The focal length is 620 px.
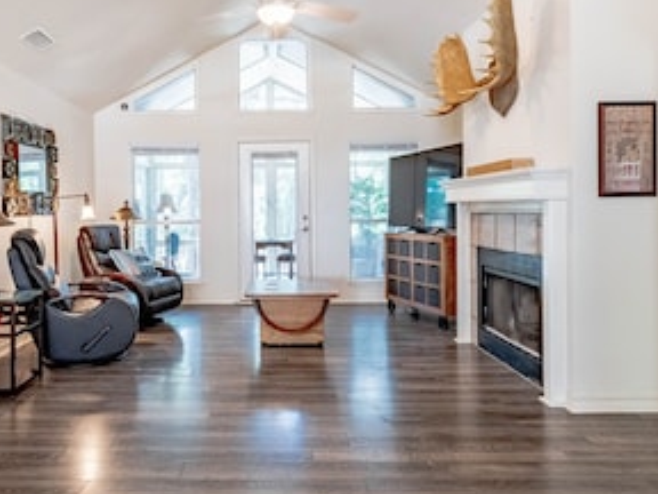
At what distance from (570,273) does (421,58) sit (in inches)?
133

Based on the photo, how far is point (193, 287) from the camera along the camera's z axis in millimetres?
7567

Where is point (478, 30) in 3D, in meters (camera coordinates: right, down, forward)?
(1.17, -1.75, 5.08)

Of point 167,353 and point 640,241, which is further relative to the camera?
point 167,353

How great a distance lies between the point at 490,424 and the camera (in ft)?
11.4

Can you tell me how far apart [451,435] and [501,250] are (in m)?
1.80

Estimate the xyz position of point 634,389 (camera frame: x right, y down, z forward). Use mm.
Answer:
(1671, 783, 3775)

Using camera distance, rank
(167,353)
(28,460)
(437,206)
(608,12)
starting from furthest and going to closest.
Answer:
(437,206) → (167,353) → (608,12) → (28,460)

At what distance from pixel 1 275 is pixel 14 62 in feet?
5.88

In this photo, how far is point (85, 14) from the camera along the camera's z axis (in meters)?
4.63

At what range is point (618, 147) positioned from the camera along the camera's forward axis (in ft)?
12.1

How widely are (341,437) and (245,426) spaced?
1.68 feet

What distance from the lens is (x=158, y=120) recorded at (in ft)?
24.4

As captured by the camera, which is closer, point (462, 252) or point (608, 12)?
point (608, 12)

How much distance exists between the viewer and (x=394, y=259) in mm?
7124

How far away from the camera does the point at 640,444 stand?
10.7ft

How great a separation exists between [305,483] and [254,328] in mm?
3433

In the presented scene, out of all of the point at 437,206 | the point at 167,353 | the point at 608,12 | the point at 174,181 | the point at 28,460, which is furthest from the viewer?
the point at 174,181

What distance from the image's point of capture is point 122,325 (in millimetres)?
4574

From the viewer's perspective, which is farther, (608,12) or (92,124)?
(92,124)

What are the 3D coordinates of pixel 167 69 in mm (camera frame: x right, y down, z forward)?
(-1969, -2146, 7196)

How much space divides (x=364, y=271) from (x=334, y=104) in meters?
2.08

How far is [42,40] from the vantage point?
468cm
